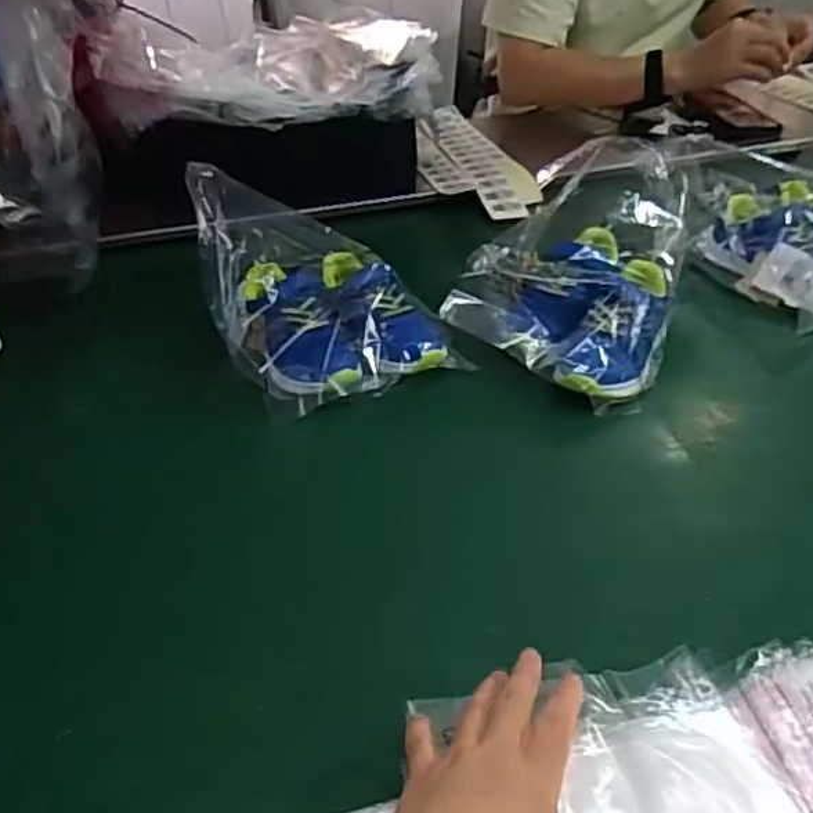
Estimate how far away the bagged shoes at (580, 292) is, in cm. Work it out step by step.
Edge pixels: (661, 154), (530, 371)
True size ≈ 25.3 cm
Size in pixels = √((661 - 530)² + (371 - 154)²) = 253 px
Focal length ≈ 780 px
Depth = focal length · true size / size in pixels = 780 · 25.3 / 253 = 78.0 cm
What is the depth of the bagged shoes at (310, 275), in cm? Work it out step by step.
Edge pixels: (188, 164), (402, 379)
True size ≈ 30.0 cm
Size in pixels = √((402 - 188)² + (379 - 164)²) = 303 px
Depth = focal length · true size / size in pixels = 780 · 30.0 / 303 = 77.2 cm
